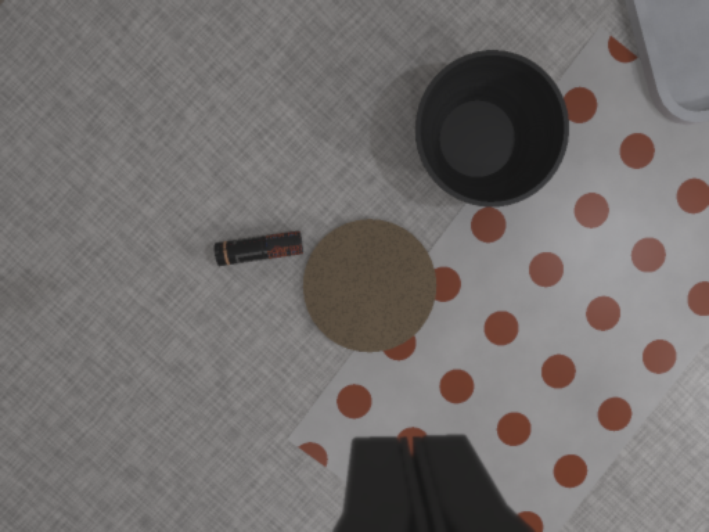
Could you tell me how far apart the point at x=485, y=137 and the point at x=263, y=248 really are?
7.4 inches.
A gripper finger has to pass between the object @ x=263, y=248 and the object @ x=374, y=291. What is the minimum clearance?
0.2 inches.
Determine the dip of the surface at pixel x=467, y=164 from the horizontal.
0°.
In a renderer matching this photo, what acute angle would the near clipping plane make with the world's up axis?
86°.
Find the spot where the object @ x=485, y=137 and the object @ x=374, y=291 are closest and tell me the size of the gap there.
1.8 inches.
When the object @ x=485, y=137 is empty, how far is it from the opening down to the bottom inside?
1.7 inches.
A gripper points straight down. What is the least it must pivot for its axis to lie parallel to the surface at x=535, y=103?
27°.
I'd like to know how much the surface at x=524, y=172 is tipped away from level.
60°.
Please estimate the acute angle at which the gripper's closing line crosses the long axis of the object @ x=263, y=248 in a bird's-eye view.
7°.
